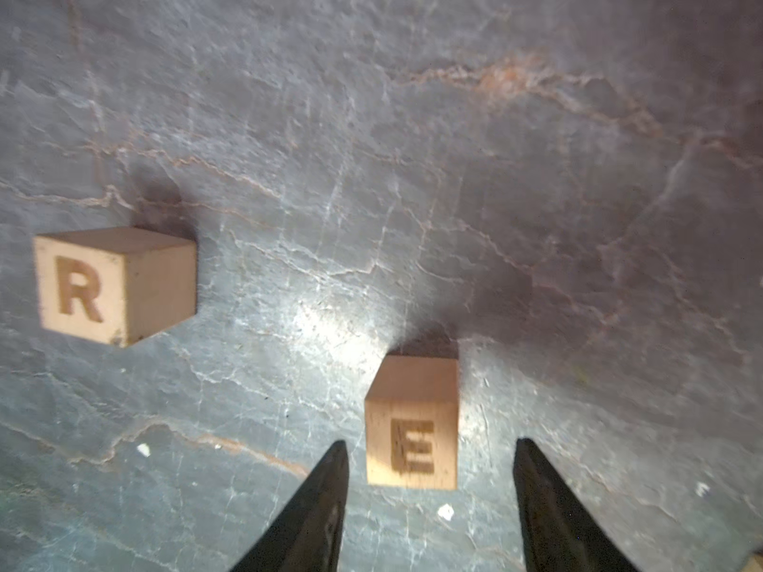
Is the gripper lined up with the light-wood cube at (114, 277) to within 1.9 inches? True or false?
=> false
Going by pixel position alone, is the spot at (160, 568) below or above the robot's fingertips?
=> below
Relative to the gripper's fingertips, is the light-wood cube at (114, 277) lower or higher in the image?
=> higher
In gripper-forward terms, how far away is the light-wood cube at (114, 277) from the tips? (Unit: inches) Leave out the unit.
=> 1.2
